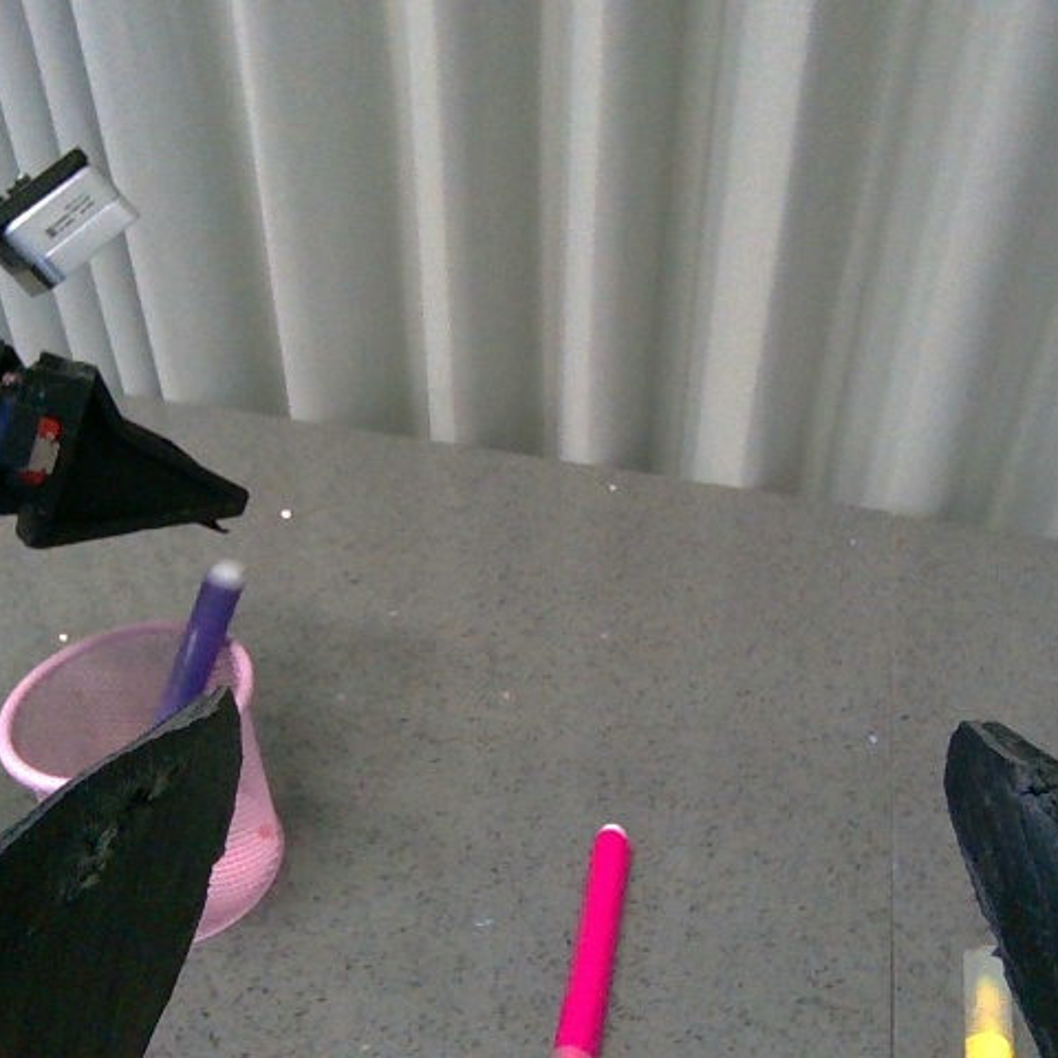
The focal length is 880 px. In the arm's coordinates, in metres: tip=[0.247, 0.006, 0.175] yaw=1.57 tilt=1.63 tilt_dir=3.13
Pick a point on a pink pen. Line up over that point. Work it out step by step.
Pink pen: pixel (585, 1001)
Spot straight below the gripper: below the image
Error right in the image ≈ 0.007 m
Error up in the image ≈ 0.128 m
Image right, in the arm's axes = (cos(yaw), sin(yaw)) = (cos(1.57), sin(1.57)) = (0.001, 1.000)
Image up, in the arm's axes = (-sin(yaw), cos(yaw)) = (-1.000, 0.001)
Move = error right × image right + error up × image up = 0.007 × (0.001, 1.000) + 0.128 × (-1.000, 0.001) = (-0.128, 0.007) m
Target = tip + move = (0.247, 0.006) + (-0.128, 0.007) = (0.119, 0.013) m
Distance to move = √((-0.128)² + 0.007²) = 0.128 m
Lined up to begin with (within 0.02 m)? 0.128 ≥ 0.02, so no
